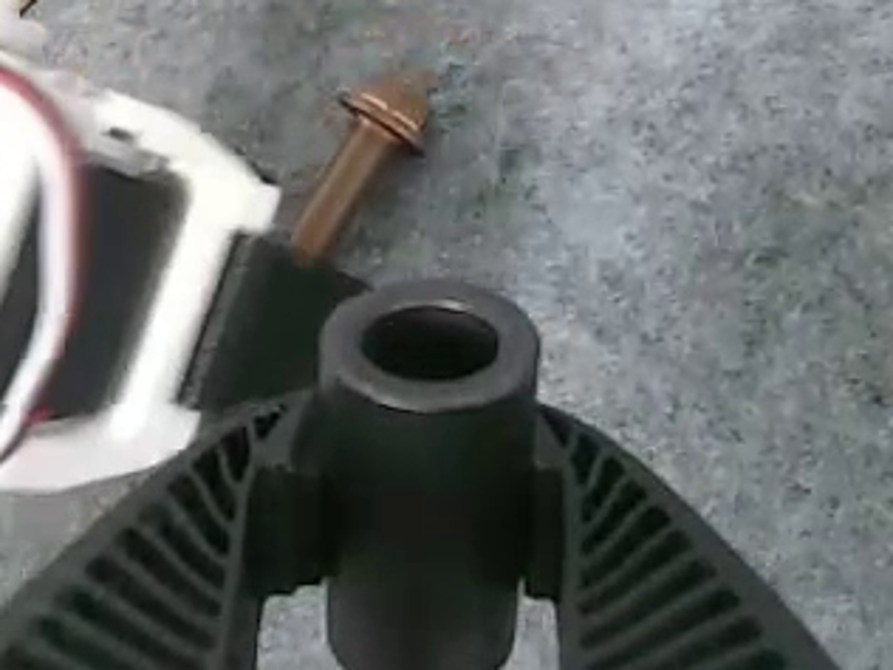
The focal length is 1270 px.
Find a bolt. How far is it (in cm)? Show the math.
Location: (388, 111)
Opposite edges: (338, 241), (398, 76)
Size in pixels = √((398 − 338)² + (241 − 76)²) = 176 px
Real size ≈ 3.6 cm
Depth = focal length × real size ÷ size in pixels = 1270 × 3.6 ÷ 176 = 26.0 cm
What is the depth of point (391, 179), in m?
0.259
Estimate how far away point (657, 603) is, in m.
0.101
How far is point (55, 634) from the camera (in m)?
0.092
